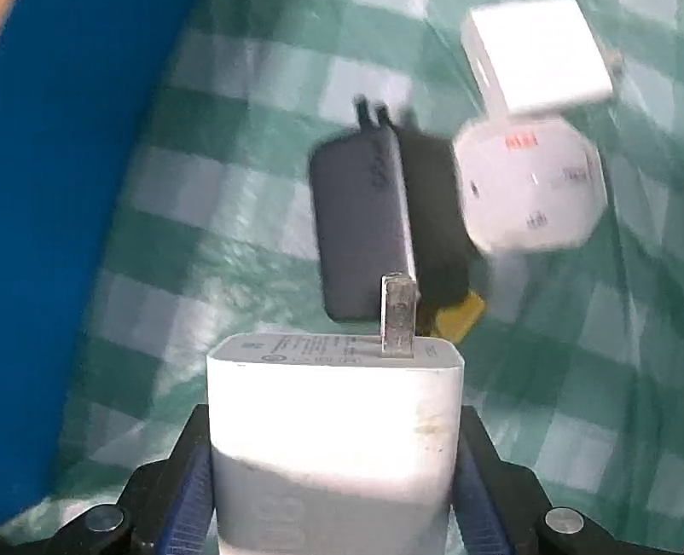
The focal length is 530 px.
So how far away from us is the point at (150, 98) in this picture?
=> 0.219 m
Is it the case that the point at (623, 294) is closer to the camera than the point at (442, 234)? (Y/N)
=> N
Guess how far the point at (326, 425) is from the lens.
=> 0.098 m
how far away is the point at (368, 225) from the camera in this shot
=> 0.172 m
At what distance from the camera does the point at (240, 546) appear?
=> 0.101 m
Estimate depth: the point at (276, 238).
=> 0.217 m
